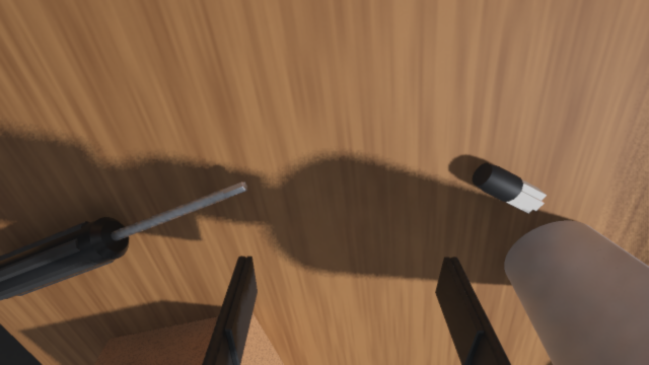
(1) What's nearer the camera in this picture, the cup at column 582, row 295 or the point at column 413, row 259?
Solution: The cup at column 582, row 295.
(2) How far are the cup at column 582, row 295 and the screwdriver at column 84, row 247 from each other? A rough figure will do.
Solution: 22 cm.
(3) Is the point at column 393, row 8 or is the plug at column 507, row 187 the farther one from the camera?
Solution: The plug at column 507, row 187.
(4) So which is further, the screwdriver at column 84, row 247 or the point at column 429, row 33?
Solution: The screwdriver at column 84, row 247.
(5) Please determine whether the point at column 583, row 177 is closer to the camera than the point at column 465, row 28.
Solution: No.
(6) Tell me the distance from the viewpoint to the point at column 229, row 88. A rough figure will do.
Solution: 13 cm.
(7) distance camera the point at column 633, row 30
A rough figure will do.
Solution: 12 cm.
